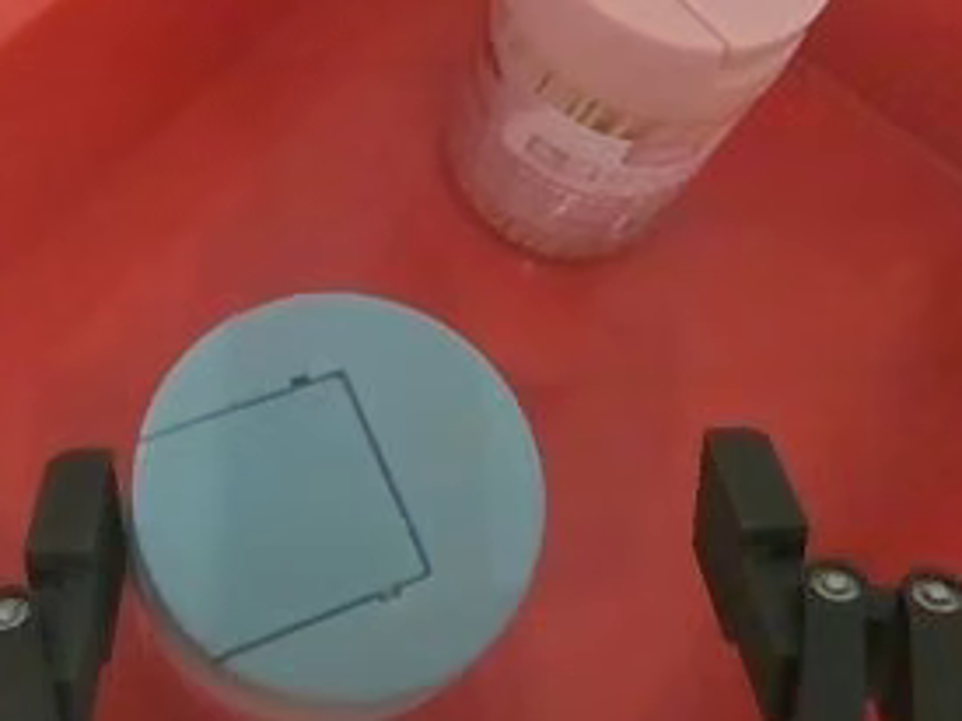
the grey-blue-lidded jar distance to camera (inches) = 6
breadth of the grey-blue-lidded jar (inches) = 2
